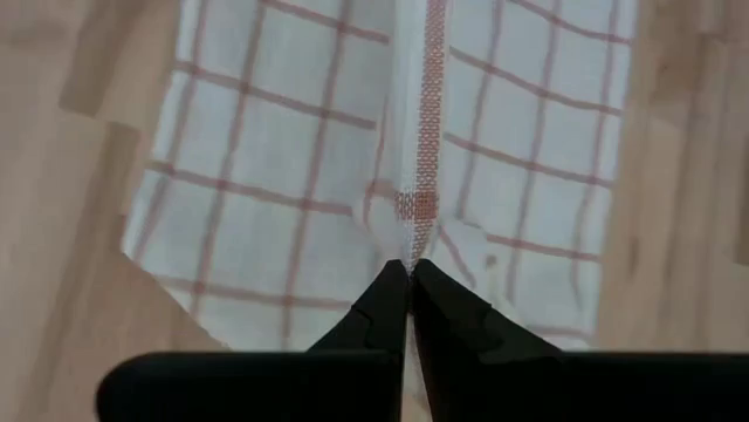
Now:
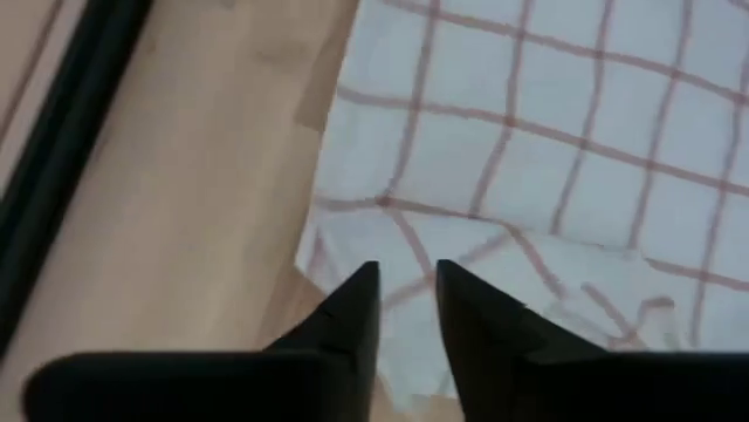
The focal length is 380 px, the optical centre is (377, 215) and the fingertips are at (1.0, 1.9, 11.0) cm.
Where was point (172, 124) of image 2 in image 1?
out of view
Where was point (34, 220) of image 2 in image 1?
out of view
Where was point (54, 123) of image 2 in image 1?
out of view
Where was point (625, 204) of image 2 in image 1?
[450, 184]
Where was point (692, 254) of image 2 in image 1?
[508, 227]
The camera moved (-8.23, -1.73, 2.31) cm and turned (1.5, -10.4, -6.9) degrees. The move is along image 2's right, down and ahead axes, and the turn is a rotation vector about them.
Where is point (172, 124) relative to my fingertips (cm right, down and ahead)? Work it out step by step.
Match in image 1: out of view, so can't triangulate
Depth by eye ~ 23.4 cm
Right of the camera = (x - centre x) * depth / focal length = (172 - 377) * 23.4 / 380 = -12.6 cm
Down from the camera = (y - centre y) * depth / focal length = (124 - 215) * 23.4 / 380 = -5.6 cm
Offset = (right, down, depth) - fingertips = (-12.6, -5.6, 23.4) - (1.0, 1.9, 11.0) = (-13.6, -7.5, 12.4) cm
If I closed now, would that point be between the fingertips? no
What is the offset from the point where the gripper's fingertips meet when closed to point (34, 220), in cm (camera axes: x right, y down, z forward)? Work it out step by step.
Match in image 1: out of view, so can't triangulate
Depth by eye ~ 20.8 cm
Right of the camera ~ -19.0 cm
Down from the camera ~ 0.3 cm
Offset = (right, down, depth) - fingertips = (-19.0, 0.3, 20.8) - (1.0, 1.9, 11.0) = (-20.0, -1.6, 9.8) cm
If I closed now, would that point be between the fingertips? no
